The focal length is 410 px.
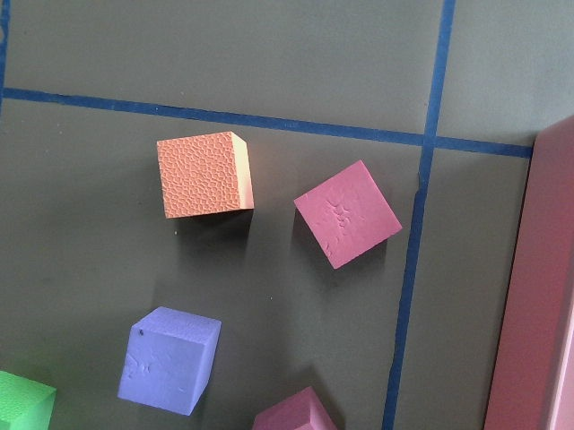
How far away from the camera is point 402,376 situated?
370mm

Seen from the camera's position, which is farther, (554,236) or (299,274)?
(299,274)

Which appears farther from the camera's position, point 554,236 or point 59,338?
point 59,338

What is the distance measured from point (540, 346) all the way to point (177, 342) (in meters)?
0.268

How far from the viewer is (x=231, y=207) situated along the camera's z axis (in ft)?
1.031

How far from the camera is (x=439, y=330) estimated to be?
1.201 feet

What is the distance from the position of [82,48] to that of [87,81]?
0.098ft

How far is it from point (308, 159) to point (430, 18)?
0.523 ft

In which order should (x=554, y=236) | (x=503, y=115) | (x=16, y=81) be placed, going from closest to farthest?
(x=554, y=236) → (x=503, y=115) → (x=16, y=81)

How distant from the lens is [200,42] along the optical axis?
1.224ft

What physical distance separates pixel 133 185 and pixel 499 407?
0.371m

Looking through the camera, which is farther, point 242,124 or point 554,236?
point 242,124

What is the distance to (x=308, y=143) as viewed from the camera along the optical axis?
369 millimetres

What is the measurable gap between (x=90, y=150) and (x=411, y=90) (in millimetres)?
295

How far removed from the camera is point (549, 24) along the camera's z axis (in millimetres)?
351

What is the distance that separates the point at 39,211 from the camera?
0.389 m

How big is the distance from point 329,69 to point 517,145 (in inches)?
6.87

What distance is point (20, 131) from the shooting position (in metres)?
0.388

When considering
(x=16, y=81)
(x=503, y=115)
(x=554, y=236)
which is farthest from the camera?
(x=16, y=81)

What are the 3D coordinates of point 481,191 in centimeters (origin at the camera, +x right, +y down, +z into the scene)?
(16.7, -1.9, 36.0)

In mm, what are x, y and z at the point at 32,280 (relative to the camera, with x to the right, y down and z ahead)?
(-242, 64, 392)

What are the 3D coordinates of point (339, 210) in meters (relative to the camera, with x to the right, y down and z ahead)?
(0.039, -0.003, 0.312)

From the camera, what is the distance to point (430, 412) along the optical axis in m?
0.369
